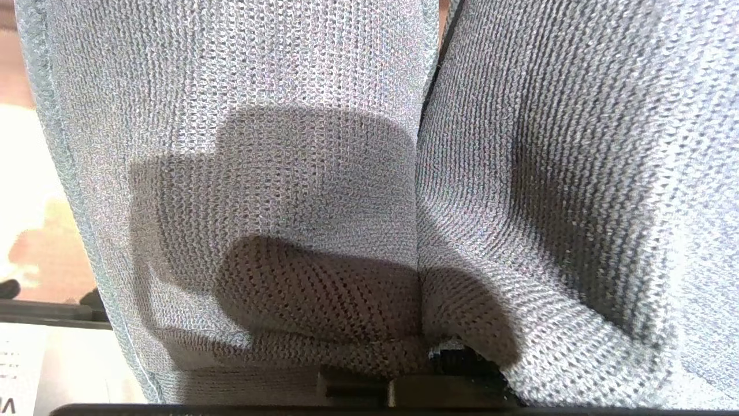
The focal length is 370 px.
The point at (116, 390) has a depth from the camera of 32.5 centimeters.
